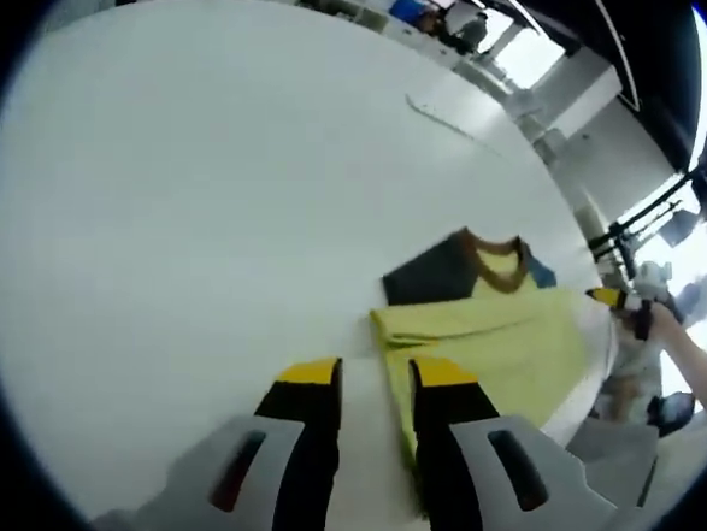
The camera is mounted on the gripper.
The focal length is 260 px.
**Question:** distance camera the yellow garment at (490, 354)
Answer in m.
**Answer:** 0.191 metres

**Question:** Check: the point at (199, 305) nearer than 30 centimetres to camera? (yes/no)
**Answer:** Yes

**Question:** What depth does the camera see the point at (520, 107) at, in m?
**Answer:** 1.728 metres

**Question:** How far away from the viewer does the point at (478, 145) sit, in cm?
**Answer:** 42.4 centimetres

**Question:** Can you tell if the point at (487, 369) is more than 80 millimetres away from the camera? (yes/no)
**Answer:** Yes

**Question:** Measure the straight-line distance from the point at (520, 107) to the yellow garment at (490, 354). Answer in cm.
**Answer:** 266.5 centimetres

